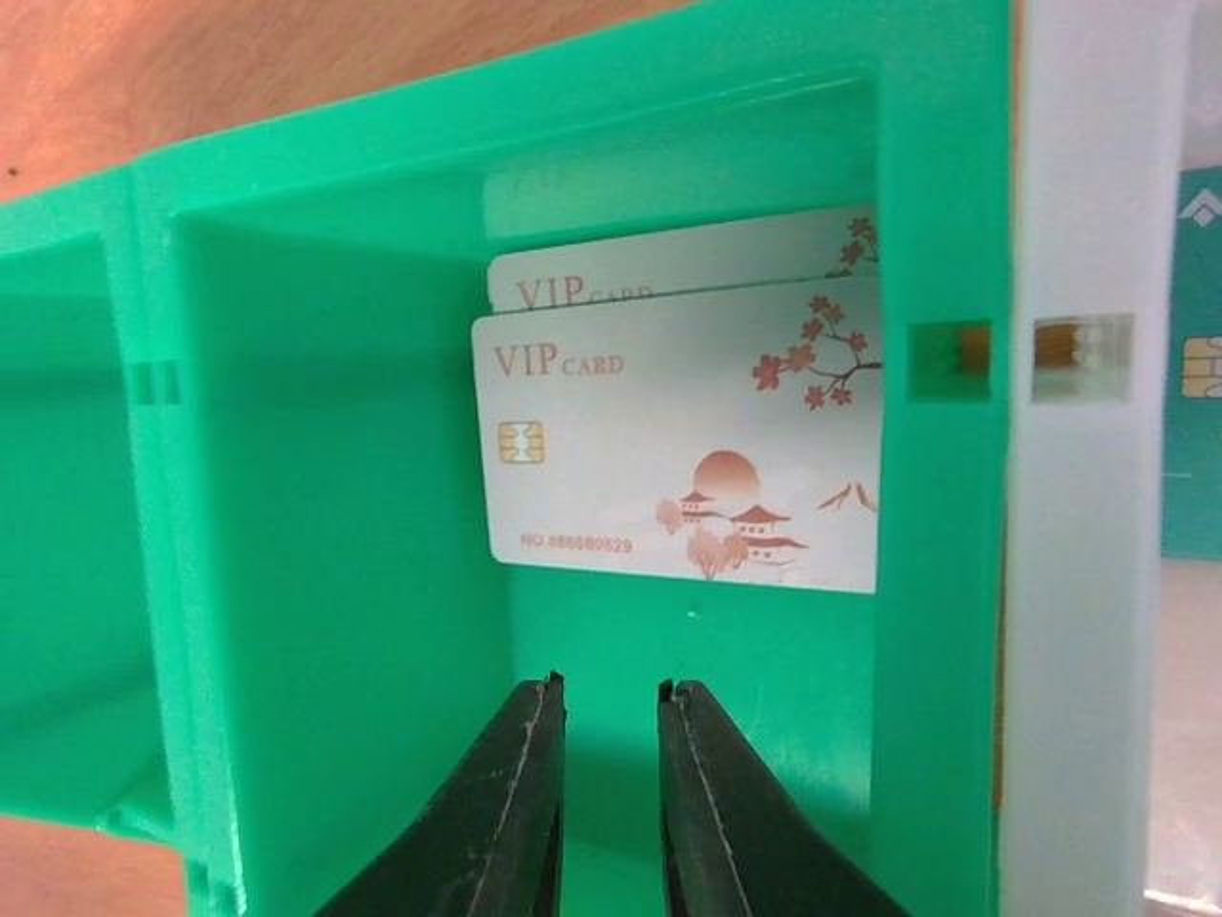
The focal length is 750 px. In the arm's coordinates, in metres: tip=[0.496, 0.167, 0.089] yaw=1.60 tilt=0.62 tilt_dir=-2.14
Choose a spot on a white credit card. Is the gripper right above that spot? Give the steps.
White credit card: pixel (690, 438)
Where the gripper would land: (780, 585)
Offset right in the image ~ -0.013 m
Offset up in the image ~ 0.031 m
Image right, in the arm's axes = (cos(yaw), sin(yaw)) = (cos(1.60), sin(1.60)) = (-0.029, 1.000)
Image up, in the arm's axes = (-sin(yaw), cos(yaw)) = (-1.000, -0.029)
Move = offset right * image right + offset up * image up = -0.013 * (-0.029, 1.000) + 0.031 * (-1.000, -0.029) = (-0.031, -0.014) m
Goal = tip + move = (0.496, 0.167) + (-0.031, -0.014) = (0.465, 0.153) m
Distance to move = sqrt((-0.031)**2 + (-0.014)**2) = 0.034 m
Lined up (within 0.02 m)? 0.034 >= 0.02, so no
